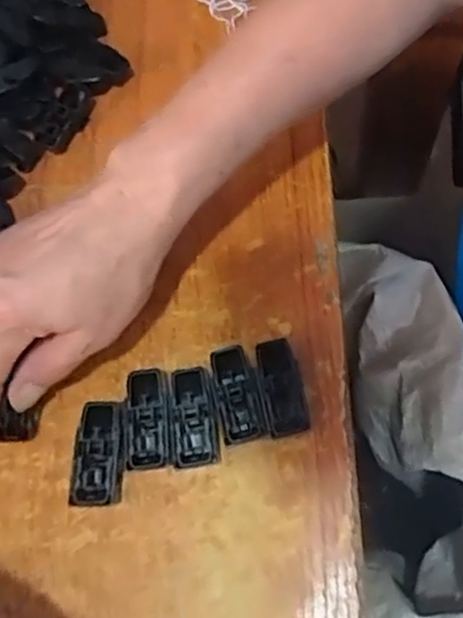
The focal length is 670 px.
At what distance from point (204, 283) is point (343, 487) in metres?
0.137

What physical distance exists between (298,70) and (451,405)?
8.74 inches

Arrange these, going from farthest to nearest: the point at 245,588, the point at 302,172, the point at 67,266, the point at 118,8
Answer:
the point at 118,8 > the point at 302,172 > the point at 245,588 > the point at 67,266

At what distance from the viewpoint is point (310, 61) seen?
32.5 cm

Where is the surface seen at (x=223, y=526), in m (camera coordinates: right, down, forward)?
(-0.002, 0.105, 0.365)

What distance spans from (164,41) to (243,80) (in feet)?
0.574

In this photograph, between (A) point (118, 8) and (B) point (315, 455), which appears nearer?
(B) point (315, 455)

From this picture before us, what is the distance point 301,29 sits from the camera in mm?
325

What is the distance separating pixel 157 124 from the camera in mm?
335

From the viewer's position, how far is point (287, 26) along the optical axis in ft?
1.077

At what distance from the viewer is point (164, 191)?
326mm

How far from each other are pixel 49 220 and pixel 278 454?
0.555ft

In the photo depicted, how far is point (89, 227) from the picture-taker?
1.084 ft

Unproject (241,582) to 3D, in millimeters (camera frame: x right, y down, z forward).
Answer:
(7, 130, 358)

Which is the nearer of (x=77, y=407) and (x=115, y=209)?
(x=115, y=209)

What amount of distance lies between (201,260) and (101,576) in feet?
0.556

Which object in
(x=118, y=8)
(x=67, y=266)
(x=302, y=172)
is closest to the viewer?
(x=67, y=266)

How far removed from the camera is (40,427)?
1.285 feet

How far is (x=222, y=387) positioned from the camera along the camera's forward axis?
1.219 feet

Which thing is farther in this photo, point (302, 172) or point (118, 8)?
point (118, 8)

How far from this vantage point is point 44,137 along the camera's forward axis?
1.428ft

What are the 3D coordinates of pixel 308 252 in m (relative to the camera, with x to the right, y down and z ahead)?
(0.048, -0.037, 0.410)

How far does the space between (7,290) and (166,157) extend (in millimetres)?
95
